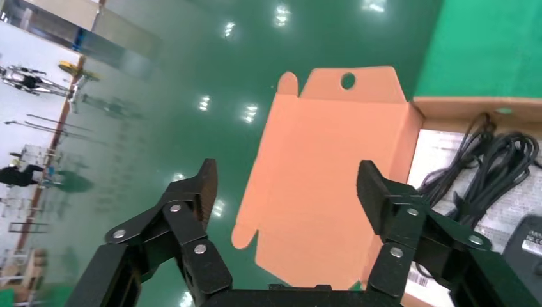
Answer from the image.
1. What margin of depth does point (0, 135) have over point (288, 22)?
2854mm
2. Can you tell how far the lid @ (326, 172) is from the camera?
411mm
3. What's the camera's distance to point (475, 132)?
319mm
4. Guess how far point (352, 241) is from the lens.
364mm
